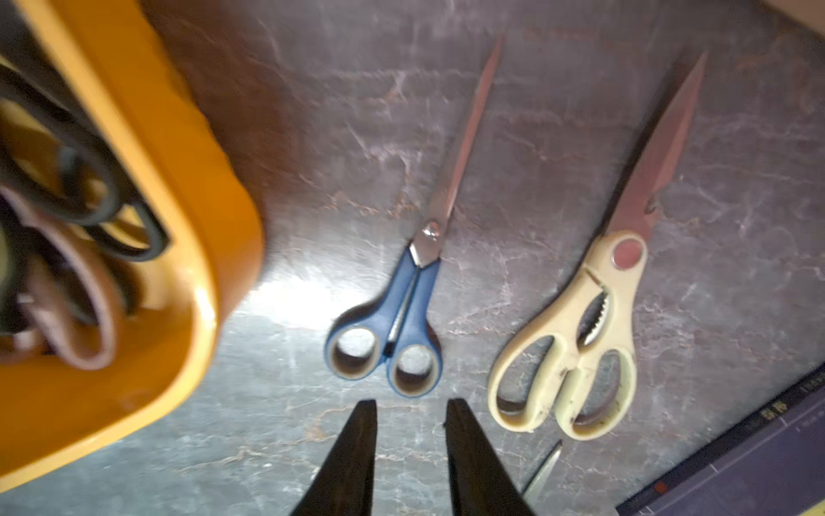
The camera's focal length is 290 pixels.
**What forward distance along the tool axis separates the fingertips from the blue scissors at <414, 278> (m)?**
0.066 m forward.

